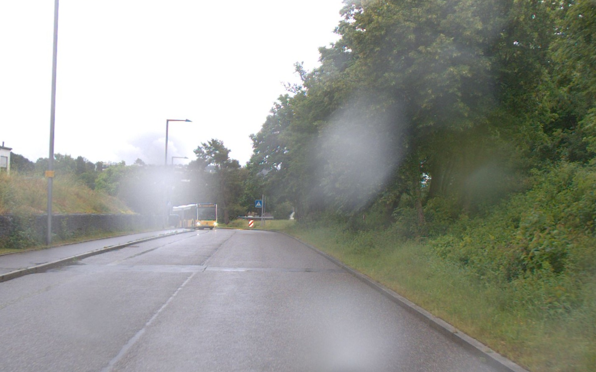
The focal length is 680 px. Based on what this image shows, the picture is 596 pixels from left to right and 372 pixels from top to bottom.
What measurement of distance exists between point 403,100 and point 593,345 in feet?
47.8

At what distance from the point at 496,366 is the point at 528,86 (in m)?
17.1

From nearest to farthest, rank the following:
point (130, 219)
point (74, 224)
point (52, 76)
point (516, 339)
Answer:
point (516, 339), point (52, 76), point (74, 224), point (130, 219)

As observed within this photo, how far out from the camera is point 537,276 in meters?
9.04

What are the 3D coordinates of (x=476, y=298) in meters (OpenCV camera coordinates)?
(2.52, 1.52, 9.59)

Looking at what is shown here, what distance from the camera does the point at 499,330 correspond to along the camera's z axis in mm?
7531

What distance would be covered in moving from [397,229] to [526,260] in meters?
13.8

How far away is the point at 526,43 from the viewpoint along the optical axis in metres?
20.2

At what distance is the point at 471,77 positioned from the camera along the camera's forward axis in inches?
797

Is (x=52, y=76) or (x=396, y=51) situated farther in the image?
(x=52, y=76)

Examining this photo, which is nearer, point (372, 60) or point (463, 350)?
point (463, 350)

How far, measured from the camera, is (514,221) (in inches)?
560

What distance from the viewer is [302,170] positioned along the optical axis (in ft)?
148

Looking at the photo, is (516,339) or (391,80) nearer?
(516,339)

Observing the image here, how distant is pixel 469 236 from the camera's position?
15475mm

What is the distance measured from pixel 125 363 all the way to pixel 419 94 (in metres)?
14.8

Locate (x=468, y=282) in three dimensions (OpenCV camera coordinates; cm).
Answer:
(283, 154, 1128)

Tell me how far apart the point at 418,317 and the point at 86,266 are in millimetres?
9804

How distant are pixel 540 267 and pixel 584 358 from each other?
475cm

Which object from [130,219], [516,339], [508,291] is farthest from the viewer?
[130,219]

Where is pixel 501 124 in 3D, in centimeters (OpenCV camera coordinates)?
(609, -174, 2039)

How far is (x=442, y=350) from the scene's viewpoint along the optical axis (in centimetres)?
712

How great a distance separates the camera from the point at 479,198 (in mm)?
22539
